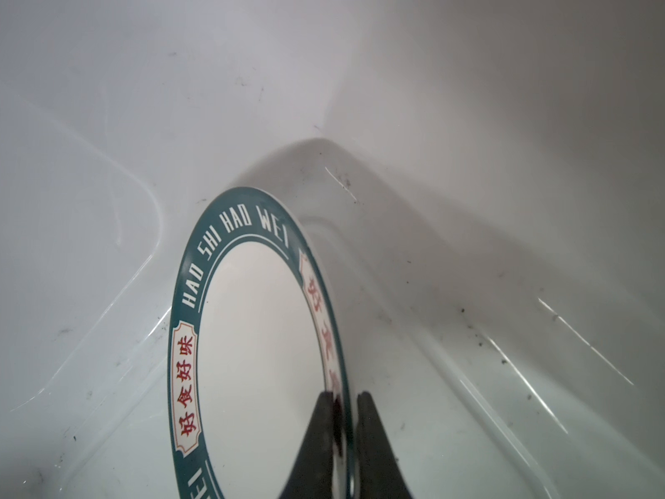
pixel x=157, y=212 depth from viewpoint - 17 cm
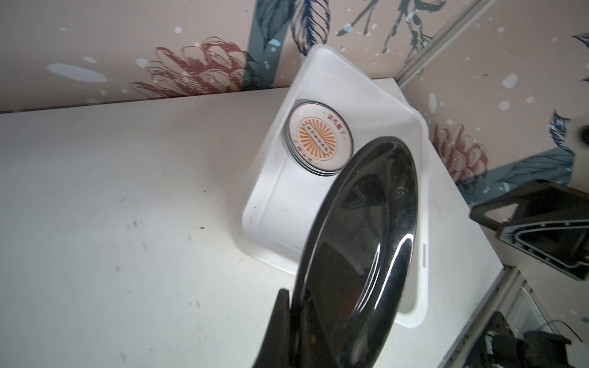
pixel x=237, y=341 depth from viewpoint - 33 cm
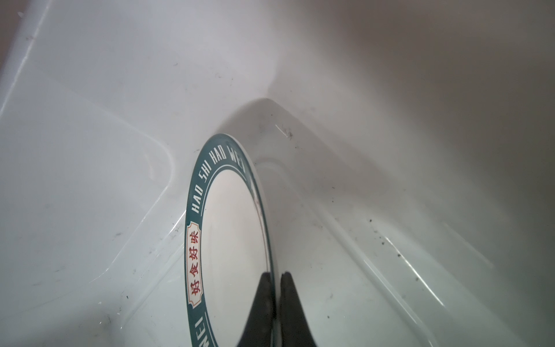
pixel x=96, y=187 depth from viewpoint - 16 cm
